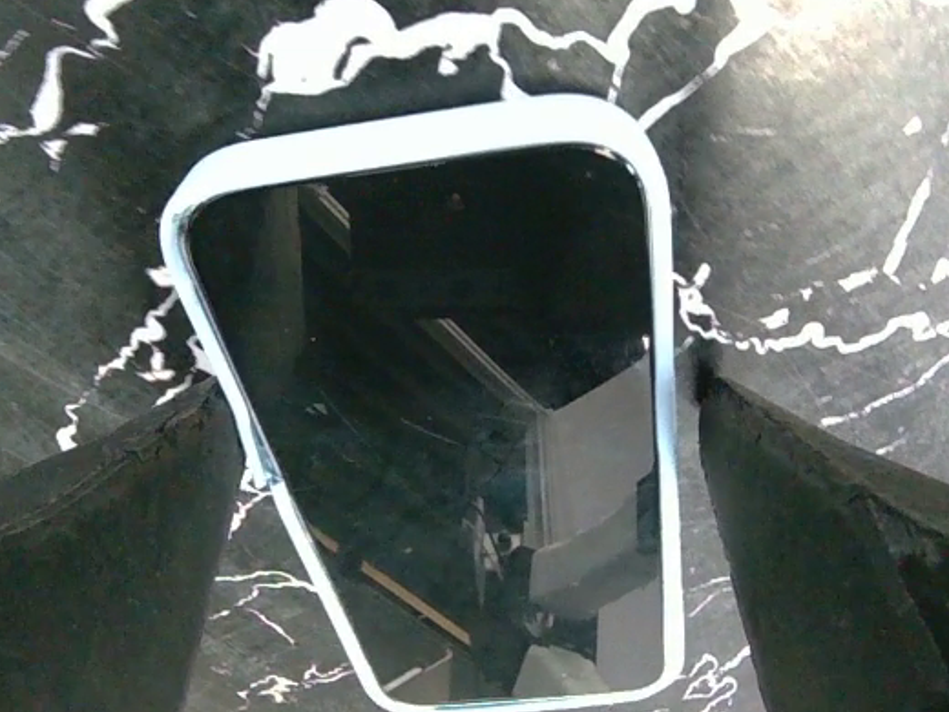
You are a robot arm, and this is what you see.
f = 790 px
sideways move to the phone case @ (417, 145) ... Left 0.7 centimeters.
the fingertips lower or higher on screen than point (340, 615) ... Higher.
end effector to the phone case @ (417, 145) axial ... 1.1 centimeters.
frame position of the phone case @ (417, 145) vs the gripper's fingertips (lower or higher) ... Higher.
